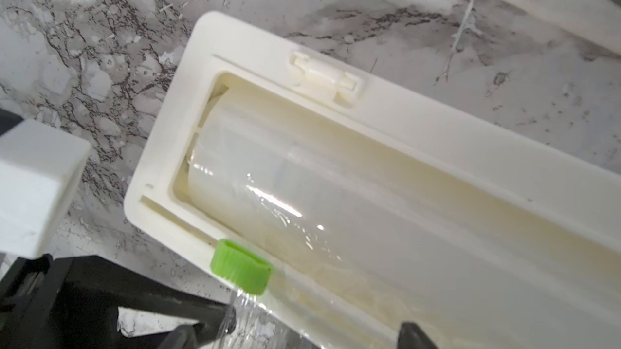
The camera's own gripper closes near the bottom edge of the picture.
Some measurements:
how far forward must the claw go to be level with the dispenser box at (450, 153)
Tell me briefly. About 3.7 cm, forward only.
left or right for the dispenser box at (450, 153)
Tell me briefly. Pretty sure it's right.
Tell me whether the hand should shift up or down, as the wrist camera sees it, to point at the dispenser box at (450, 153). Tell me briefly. Shift up.
